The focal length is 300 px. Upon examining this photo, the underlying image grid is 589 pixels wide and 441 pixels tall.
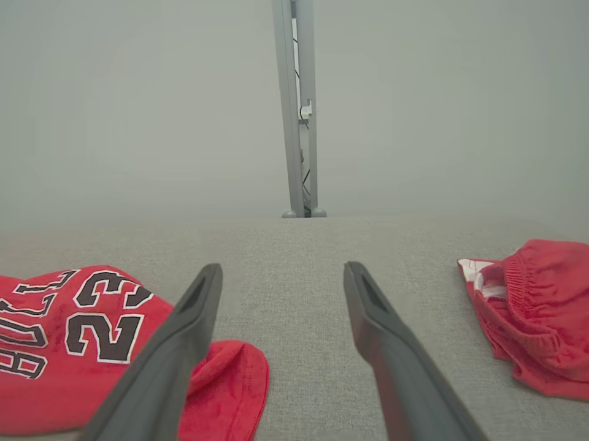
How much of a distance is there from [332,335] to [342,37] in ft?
1.920

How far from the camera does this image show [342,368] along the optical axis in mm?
236

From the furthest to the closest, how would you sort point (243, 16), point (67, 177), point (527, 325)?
point (67, 177), point (243, 16), point (527, 325)

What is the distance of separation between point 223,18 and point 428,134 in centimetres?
48.7

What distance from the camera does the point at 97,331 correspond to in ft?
0.845

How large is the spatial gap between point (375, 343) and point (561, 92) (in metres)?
0.809

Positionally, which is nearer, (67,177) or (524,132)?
(524,132)

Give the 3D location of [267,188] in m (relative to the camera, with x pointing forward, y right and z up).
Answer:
(0.776, -0.069, 0.081)

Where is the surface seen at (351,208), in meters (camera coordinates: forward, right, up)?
(0.794, 0.146, 0.030)

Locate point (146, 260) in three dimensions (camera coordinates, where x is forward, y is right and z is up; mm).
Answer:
(390, -198, -53)

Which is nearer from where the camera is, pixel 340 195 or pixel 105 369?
pixel 105 369

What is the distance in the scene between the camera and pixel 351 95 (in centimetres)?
67.0

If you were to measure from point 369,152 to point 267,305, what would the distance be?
0.527 metres

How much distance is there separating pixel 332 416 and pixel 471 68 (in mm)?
689

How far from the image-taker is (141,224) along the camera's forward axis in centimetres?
51.6

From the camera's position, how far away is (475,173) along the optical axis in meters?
0.728

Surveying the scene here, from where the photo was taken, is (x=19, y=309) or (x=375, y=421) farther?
(x=19, y=309)

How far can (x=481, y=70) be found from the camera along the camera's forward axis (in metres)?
0.627

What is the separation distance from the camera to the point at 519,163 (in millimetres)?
707

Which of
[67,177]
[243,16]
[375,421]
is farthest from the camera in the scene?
[67,177]

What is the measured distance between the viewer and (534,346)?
21.2 cm

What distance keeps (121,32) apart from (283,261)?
0.611m

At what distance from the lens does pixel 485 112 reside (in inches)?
26.11
